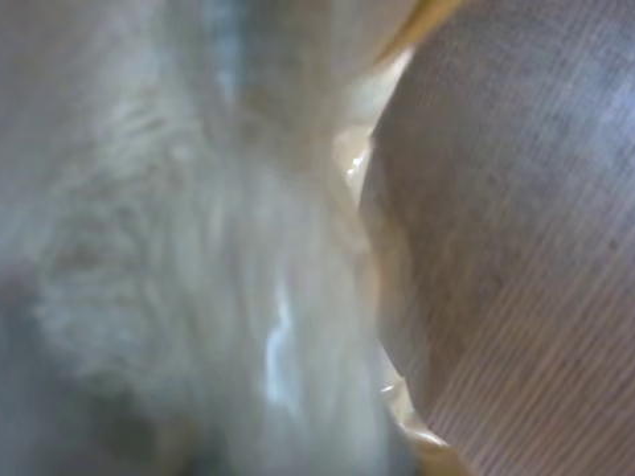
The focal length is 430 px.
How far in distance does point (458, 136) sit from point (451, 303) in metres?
0.038

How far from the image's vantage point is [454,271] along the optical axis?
0.097 metres

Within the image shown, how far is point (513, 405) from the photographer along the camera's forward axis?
11.2cm

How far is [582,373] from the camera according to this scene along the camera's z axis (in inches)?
4.33

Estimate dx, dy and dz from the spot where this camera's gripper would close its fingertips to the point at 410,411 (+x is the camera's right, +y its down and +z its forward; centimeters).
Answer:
(2.7, 1.1, 1.7)

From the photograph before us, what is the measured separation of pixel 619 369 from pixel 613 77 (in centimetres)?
7.2

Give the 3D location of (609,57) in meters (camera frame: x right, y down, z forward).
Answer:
(0.056, -0.034, 0.082)

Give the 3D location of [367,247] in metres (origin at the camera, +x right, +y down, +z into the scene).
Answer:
(0.011, 0.002, 0.096)

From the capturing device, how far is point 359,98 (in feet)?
0.274

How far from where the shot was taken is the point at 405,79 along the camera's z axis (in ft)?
0.269

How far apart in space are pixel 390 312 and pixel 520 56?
0.059 metres

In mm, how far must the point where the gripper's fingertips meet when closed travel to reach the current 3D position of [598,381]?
77

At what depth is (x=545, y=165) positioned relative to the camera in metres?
0.089

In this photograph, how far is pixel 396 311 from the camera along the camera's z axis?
3.96 inches

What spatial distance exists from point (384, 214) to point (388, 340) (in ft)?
0.104

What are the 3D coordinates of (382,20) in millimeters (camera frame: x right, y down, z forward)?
(12, -40, 78)

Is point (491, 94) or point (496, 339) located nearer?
point (491, 94)

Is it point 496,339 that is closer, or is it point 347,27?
point 347,27

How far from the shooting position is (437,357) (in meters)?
0.106

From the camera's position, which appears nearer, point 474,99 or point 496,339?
point 474,99

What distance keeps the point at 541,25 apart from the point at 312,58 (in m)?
0.043

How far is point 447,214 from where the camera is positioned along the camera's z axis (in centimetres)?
9.2

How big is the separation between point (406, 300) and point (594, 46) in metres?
0.062
